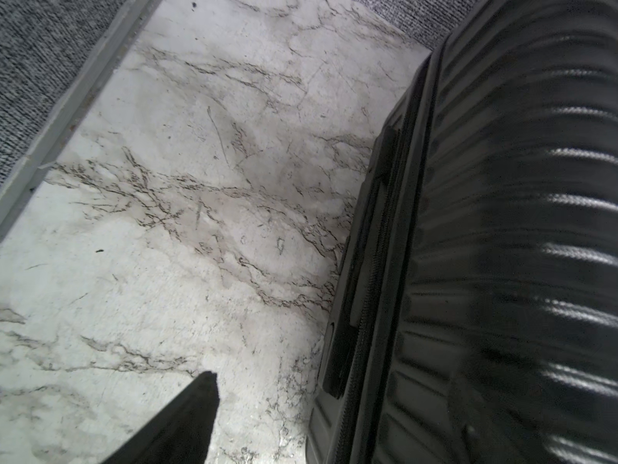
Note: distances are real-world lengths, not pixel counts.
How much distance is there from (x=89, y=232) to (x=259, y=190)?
0.494ft

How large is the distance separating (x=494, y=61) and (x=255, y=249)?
22.8 cm

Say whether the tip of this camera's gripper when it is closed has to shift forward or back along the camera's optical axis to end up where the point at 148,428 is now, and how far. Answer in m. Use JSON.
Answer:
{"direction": "back", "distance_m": 0.027}

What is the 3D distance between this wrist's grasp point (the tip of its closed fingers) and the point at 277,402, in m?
0.188

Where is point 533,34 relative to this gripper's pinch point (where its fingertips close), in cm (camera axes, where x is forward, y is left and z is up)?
(2.0, -9.8, 13.7)

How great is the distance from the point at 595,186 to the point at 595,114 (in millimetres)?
29

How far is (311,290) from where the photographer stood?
273mm

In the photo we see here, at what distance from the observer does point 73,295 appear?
0.229 m

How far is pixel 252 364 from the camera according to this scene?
25.0 centimetres

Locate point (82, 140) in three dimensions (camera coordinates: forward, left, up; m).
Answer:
(0.252, 0.205, 0.078)

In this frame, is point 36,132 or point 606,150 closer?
point 606,150

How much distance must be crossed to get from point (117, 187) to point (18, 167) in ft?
0.244

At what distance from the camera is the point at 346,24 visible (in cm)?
34.5

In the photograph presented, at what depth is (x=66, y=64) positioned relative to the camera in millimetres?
287

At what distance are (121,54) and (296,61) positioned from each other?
0.180m

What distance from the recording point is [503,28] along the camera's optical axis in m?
0.129

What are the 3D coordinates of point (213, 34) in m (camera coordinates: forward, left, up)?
(0.300, 0.106, 0.206)

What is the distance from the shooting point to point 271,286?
0.872ft

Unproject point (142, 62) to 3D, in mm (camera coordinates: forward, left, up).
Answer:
(276, 167, 161)

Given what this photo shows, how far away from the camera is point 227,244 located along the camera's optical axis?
0.263m

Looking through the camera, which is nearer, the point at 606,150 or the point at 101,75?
the point at 606,150

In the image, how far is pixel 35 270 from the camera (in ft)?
0.744

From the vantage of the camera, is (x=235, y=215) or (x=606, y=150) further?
(x=235, y=215)

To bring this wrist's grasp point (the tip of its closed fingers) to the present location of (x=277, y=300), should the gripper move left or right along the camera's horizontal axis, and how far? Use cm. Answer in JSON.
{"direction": "left", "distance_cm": 3.7}

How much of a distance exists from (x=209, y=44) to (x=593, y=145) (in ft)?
1.115

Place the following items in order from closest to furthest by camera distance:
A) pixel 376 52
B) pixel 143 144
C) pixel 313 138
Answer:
pixel 143 144 < pixel 313 138 < pixel 376 52

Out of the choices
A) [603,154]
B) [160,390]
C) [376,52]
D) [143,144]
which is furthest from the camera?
[376,52]
